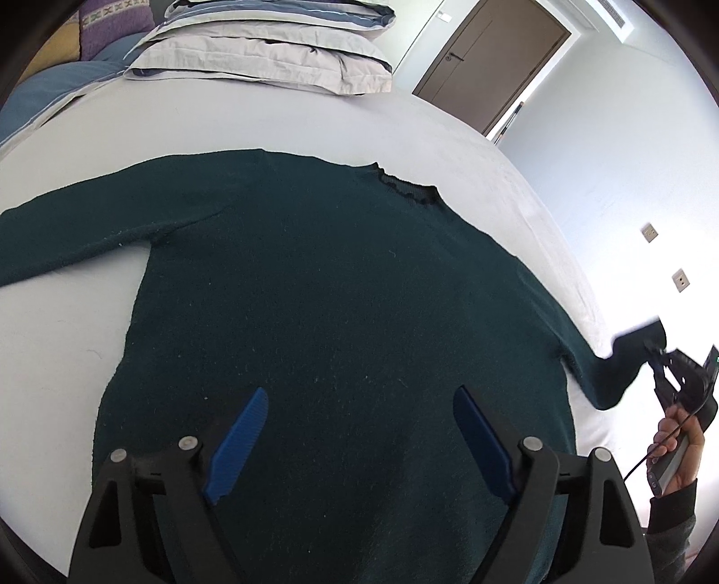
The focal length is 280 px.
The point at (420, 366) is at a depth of eight inches.
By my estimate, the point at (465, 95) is seventy-eight inches from the camera.
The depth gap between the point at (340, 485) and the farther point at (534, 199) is twenty-six inches.
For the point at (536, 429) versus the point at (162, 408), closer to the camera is the point at (162, 408).
